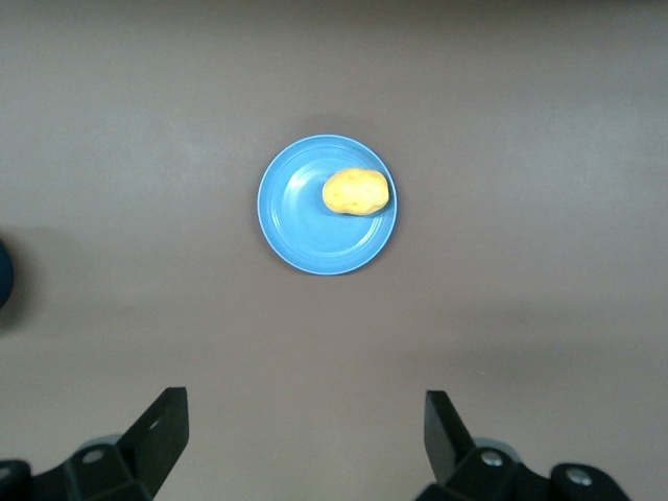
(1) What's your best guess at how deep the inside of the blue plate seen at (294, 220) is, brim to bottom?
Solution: 14 mm
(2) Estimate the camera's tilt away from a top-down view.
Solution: 5°
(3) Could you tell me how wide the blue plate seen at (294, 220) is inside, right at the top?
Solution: 184 mm
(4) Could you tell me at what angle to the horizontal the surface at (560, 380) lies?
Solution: 0°
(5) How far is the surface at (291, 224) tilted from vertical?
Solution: 83°
